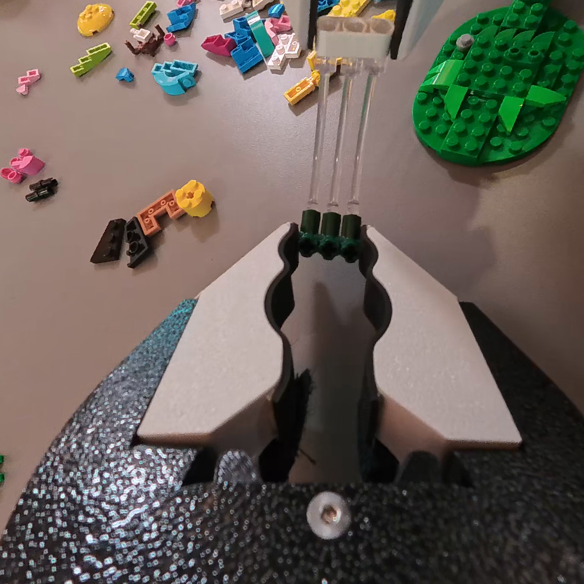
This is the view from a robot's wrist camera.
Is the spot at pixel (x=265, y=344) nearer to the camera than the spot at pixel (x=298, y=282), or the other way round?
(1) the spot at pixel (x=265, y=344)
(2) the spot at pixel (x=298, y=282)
(1)
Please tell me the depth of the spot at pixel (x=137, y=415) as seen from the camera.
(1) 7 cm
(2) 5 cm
(1)
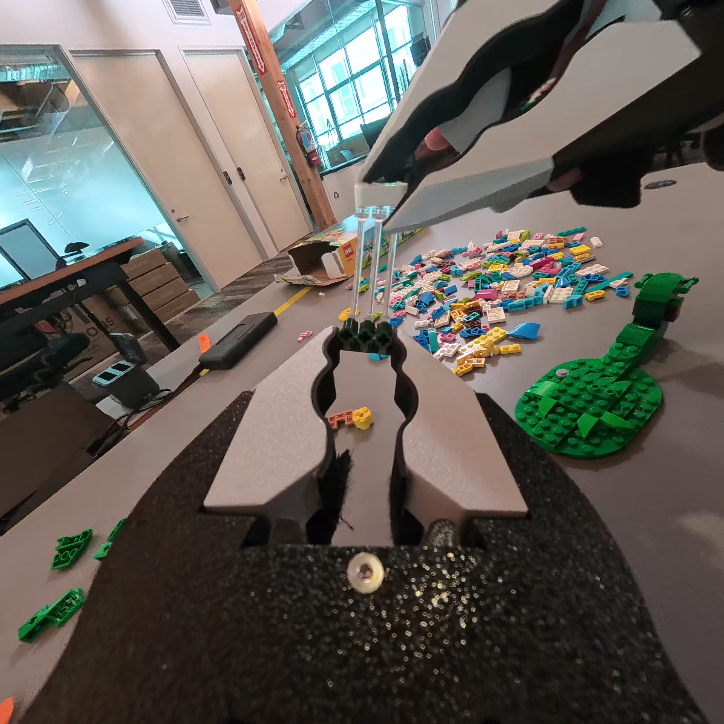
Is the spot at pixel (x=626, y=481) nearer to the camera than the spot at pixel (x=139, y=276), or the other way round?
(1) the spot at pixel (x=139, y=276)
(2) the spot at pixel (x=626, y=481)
(2)
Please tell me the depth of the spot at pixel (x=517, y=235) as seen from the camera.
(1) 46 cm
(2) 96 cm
(1)
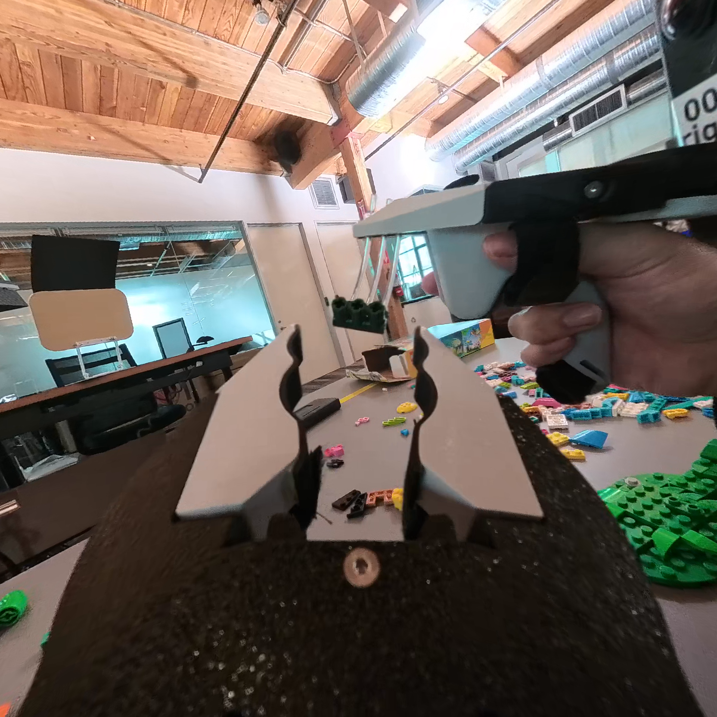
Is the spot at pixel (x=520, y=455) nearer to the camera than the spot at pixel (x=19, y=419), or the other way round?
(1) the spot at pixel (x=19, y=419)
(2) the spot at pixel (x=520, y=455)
(2)
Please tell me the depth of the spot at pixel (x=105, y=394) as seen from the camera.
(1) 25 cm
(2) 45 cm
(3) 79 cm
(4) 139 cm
(4)
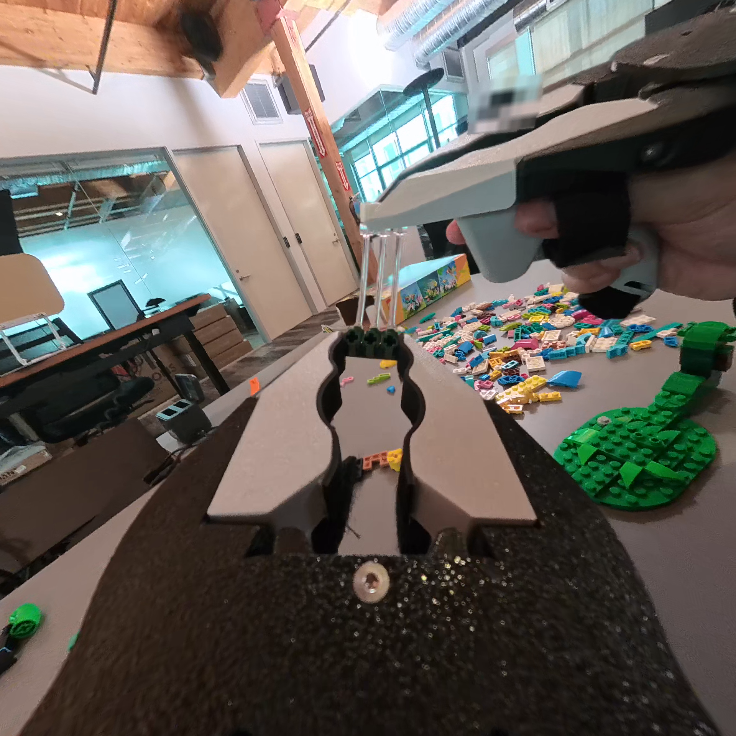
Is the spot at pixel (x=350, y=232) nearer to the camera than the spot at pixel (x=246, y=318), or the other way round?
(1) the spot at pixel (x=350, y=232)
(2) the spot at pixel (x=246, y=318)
(1)
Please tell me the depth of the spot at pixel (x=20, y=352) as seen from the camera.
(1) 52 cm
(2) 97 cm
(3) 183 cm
(3)
